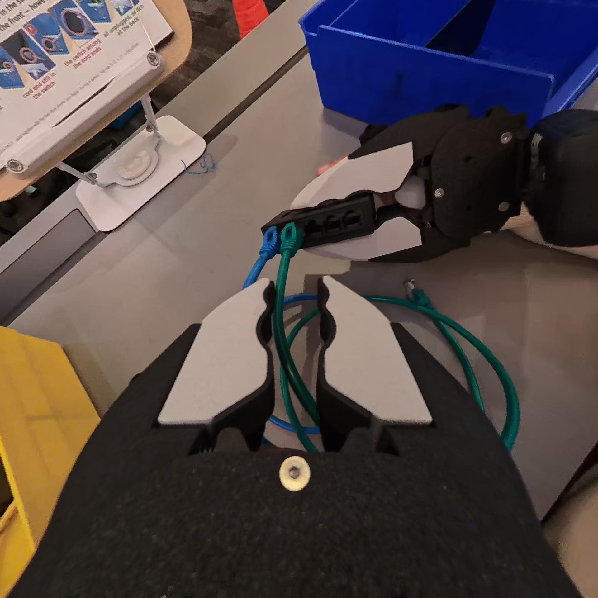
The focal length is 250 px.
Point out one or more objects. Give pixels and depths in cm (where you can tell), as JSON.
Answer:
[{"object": "switch", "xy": [336, 216], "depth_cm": 17.8}, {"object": "table", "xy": [533, 307], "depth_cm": 22.8}, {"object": "green cord", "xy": [280, 339]}, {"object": "blue bin", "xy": [420, 71], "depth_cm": 24.8}, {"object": "blue plug", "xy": [270, 241], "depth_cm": 18.5}, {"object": "white stand", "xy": [139, 168], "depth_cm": 42.3}]

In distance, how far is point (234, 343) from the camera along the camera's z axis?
0.085 m

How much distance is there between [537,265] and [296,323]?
24.1 centimetres

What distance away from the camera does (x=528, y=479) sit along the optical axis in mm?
190

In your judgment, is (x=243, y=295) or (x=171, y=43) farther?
(x=171, y=43)

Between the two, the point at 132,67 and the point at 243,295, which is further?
the point at 132,67

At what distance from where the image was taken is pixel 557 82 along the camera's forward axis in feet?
1.010

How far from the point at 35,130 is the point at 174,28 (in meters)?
0.197

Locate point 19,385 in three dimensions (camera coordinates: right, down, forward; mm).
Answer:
(-265, 82, 237)

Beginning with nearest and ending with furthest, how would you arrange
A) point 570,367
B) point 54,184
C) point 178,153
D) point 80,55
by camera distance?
point 570,367 < point 80,55 < point 178,153 < point 54,184

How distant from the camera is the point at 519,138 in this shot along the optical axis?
148mm

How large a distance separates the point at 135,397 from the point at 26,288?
514mm

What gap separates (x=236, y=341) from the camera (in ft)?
0.281

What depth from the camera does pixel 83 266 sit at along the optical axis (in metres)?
0.386

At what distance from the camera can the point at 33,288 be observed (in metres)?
0.395

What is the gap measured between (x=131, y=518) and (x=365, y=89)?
0.417 meters

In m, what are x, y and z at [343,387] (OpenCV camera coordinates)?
(0.012, 0.025, 0.070)

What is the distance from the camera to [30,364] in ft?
0.879
